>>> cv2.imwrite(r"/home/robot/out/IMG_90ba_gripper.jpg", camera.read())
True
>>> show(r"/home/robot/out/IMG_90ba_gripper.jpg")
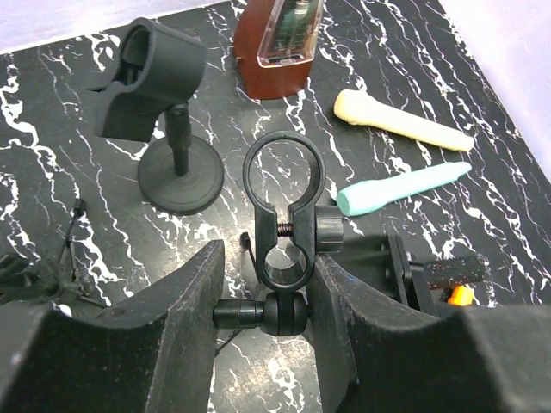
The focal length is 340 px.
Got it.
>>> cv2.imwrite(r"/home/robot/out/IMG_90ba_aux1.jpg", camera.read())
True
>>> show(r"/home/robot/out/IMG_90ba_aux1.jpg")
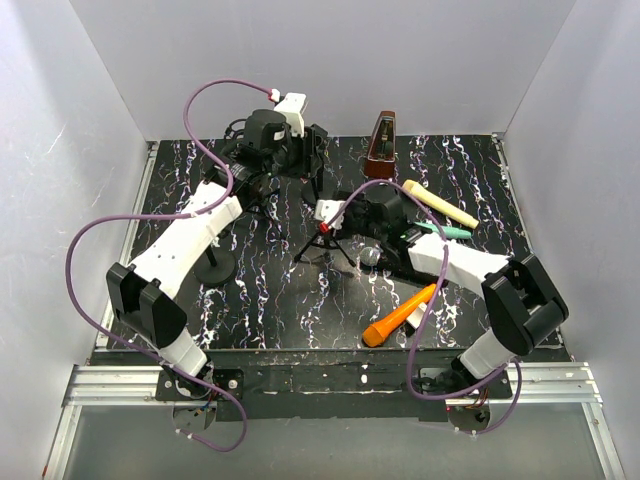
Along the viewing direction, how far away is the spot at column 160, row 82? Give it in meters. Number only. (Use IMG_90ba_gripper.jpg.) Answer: 0.211
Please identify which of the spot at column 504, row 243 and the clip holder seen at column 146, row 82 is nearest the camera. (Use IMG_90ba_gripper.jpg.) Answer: clip holder seen at column 146, row 82
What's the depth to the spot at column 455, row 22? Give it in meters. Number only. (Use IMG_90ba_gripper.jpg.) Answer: 0.625
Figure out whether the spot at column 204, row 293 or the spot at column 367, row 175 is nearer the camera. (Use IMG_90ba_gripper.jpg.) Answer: spot at column 204, row 293
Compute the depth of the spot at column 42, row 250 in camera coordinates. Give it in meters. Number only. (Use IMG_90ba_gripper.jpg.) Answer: 0.390
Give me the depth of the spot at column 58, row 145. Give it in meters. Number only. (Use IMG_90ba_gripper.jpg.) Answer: 0.420
